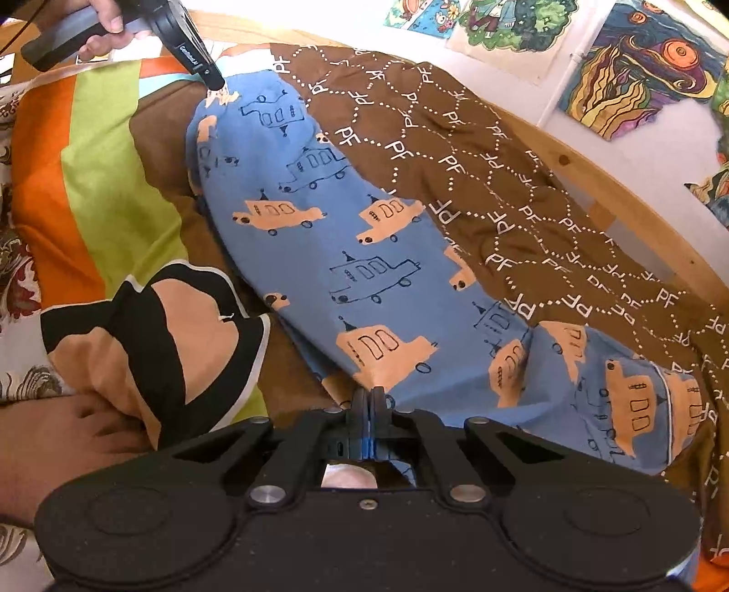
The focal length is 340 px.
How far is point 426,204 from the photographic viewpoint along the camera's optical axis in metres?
0.375

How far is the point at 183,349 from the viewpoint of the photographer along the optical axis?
147 mm

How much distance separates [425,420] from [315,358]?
0.100 metres

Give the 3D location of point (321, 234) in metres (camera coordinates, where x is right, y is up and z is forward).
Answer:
(-0.040, 0.066, 0.279)

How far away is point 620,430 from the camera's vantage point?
21.5 centimetres

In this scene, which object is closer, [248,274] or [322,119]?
[248,274]

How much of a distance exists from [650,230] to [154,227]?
2.111 ft

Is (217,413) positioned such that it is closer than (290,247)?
Yes

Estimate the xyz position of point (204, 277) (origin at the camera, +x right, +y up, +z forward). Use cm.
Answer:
(-10.0, 2.2, 18.9)

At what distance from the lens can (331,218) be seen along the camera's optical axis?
0.977 ft

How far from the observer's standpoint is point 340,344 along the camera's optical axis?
0.186 metres

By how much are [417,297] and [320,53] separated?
0.383 meters

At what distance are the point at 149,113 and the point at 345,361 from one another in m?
0.299

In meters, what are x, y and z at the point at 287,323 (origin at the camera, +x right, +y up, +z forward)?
(-0.046, -0.005, 0.188)

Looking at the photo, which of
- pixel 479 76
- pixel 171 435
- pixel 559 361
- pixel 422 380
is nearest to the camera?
pixel 171 435

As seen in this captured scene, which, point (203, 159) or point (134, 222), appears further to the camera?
point (203, 159)

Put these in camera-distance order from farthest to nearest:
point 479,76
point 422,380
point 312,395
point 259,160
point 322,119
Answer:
point 479,76 → point 322,119 → point 259,160 → point 422,380 → point 312,395

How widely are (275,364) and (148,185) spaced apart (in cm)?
18.6

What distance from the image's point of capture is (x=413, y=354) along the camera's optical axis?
204 mm

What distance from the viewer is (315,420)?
92mm

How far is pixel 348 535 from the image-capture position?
0.045 m

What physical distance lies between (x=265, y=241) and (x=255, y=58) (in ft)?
0.940

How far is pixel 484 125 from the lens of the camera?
45.4 cm
